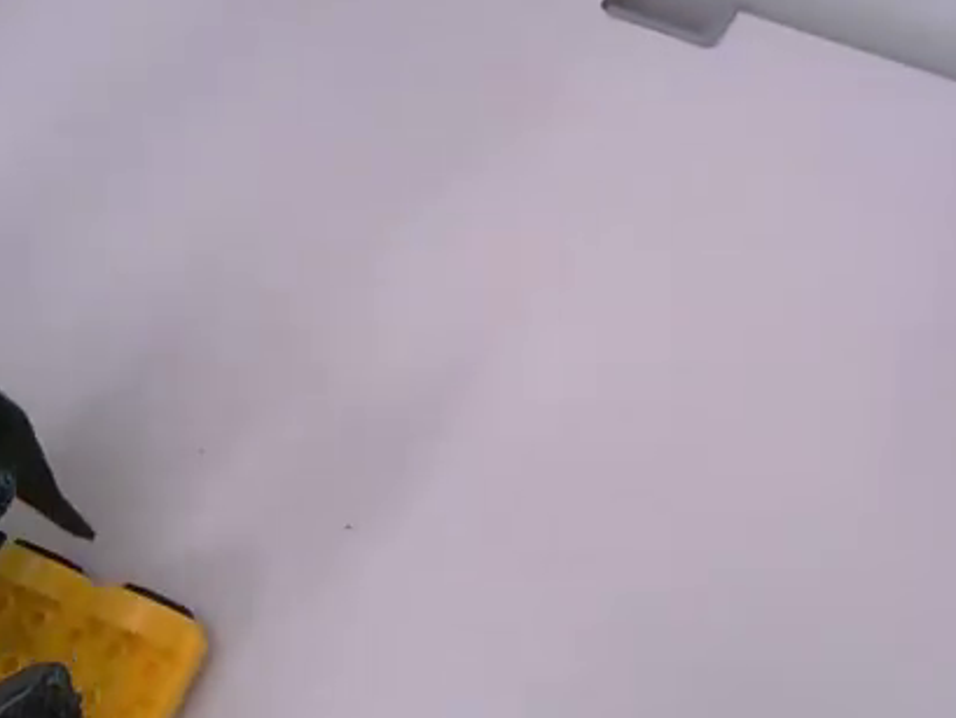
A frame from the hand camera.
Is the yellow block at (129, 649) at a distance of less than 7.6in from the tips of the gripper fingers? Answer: No.
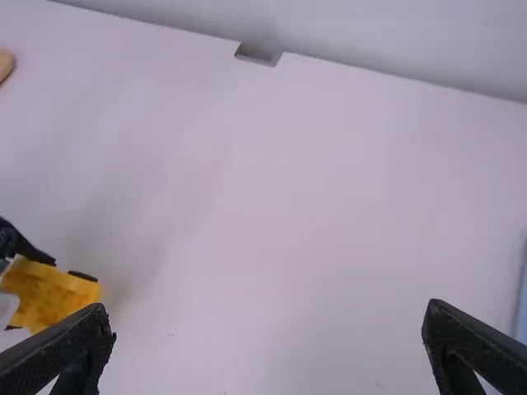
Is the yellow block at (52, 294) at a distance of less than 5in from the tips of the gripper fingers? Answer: No.
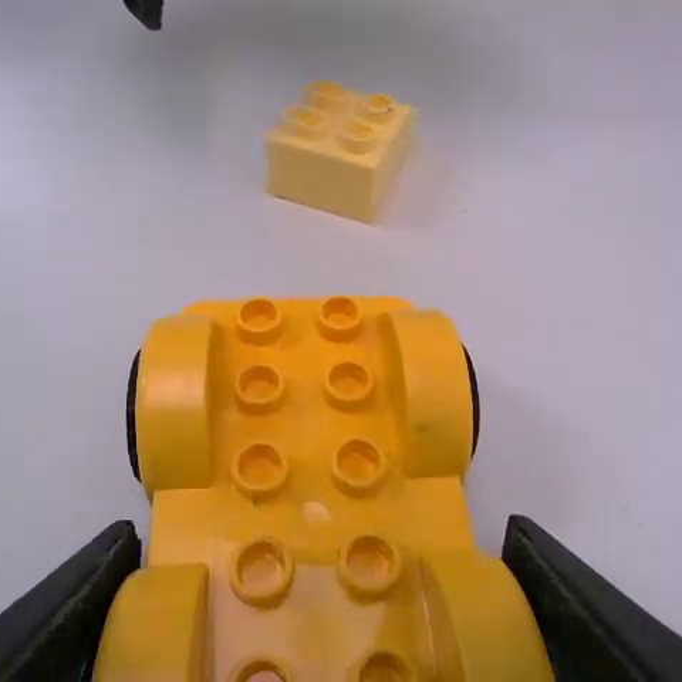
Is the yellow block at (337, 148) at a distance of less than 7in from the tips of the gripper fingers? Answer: Yes.
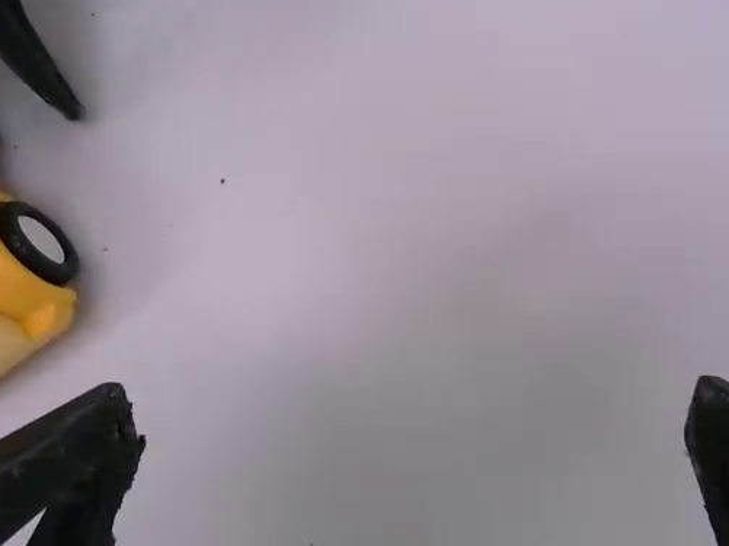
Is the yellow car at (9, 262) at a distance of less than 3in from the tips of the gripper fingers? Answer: No.
